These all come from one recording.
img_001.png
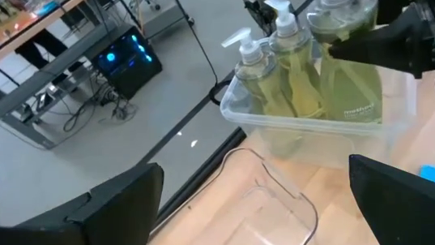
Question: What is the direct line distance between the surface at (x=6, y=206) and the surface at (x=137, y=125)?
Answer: Roughly 1.27 metres.

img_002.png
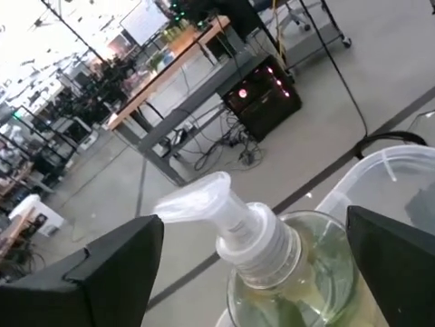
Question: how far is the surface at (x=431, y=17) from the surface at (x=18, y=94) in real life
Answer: Roughly 4.70 metres.

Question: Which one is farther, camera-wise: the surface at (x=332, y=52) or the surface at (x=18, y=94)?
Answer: The surface at (x=18, y=94).

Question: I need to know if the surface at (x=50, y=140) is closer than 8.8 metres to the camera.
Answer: Yes.

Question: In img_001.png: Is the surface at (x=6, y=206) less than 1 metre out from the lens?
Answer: No.

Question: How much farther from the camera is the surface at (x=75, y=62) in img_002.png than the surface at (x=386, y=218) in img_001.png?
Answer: 3.95 metres.

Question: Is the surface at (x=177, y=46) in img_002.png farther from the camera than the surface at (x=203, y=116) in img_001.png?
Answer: Yes.

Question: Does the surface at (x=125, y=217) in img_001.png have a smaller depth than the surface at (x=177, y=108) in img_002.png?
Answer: Yes.

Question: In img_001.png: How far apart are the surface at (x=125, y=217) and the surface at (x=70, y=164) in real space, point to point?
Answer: Roughly 2.49 metres.

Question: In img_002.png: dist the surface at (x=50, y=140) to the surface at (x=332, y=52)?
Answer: Roughly 4.06 metres.

